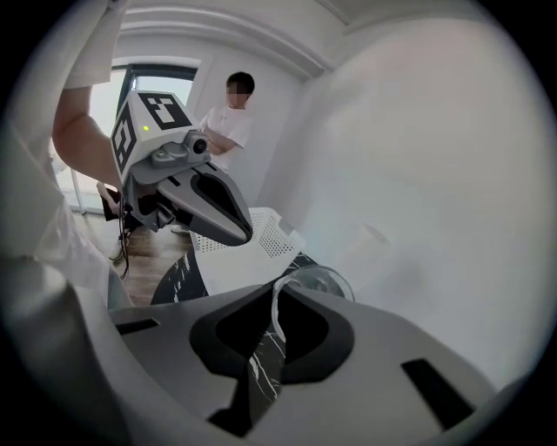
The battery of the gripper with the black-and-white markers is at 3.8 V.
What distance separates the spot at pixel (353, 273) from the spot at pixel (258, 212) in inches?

21.4

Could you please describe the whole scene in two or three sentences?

This is a fisheye view from a gripper, whose grey jaws fill the bottom of the photo, with a clear, curved object by their tips. Beyond it are a white perforated basket on a black surface with white marbling, and another grey gripper carrying black-and-white square markers near someone's arm at the left. In the background, a person in a white top with a blurred face stands in a white-walled room with a wood-look floor and a bright window or glass door.

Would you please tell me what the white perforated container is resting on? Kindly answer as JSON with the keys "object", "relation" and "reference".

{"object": "white perforated container", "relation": "on", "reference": "black surface with white marbling"}

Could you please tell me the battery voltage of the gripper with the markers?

It is 3.8 V.

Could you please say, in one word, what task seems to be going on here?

Grasping

